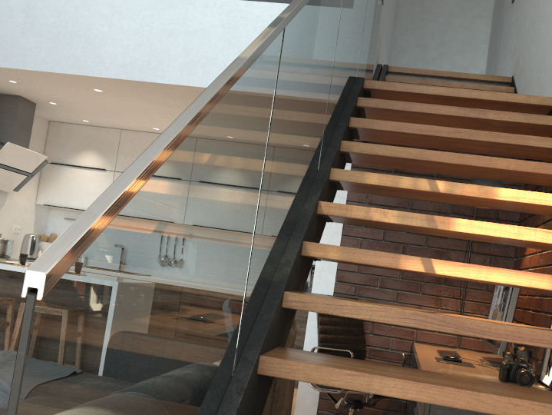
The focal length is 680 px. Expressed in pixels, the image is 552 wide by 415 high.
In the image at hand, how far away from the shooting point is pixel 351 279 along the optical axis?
484 centimetres

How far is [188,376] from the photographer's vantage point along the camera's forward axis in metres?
1.35

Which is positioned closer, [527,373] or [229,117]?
[229,117]

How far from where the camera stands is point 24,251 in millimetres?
7173

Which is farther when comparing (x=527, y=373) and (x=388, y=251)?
(x=388, y=251)

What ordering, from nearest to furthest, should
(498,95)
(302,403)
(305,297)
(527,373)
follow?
(305,297) < (527,373) < (498,95) < (302,403)

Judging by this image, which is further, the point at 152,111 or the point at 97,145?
the point at 97,145

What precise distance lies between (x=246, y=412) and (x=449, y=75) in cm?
496

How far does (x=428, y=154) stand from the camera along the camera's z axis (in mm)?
3071

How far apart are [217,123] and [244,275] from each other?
52 cm

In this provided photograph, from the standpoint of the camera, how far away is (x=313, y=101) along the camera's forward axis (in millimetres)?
2482

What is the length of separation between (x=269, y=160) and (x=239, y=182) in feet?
1.01

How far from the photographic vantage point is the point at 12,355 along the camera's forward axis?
3.58 m

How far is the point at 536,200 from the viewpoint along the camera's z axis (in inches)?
107

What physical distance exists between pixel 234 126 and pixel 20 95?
18.6 ft

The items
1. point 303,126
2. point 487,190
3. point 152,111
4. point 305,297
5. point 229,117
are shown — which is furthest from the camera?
point 152,111

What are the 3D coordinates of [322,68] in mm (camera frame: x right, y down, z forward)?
(174, -525, 2580)

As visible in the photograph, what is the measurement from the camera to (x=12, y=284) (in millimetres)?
5534

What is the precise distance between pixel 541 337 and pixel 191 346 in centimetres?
112

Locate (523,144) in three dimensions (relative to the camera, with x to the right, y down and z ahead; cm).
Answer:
(118, -30, 325)

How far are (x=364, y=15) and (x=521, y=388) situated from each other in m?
2.56

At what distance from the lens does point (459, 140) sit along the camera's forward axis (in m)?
3.34

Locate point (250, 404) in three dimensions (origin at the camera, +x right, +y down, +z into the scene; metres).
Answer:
(-0.07, 0.52, 1.80)
